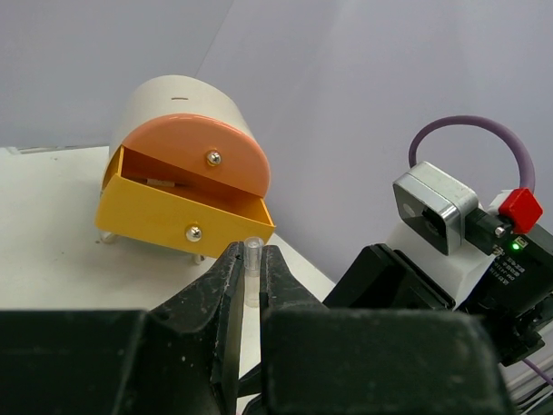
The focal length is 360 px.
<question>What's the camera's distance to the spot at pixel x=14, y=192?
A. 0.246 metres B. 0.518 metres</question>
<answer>B.</answer>
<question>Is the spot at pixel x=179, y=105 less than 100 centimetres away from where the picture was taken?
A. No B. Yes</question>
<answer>B.</answer>
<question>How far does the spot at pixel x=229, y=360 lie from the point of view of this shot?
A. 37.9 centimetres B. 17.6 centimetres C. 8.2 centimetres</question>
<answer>C.</answer>
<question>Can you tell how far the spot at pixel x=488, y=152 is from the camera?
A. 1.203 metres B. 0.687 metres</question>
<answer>B.</answer>
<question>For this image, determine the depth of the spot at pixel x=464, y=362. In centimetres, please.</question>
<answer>3.2 centimetres</answer>
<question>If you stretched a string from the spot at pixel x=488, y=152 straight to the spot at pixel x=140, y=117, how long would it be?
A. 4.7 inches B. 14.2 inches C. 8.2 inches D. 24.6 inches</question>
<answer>D.</answer>
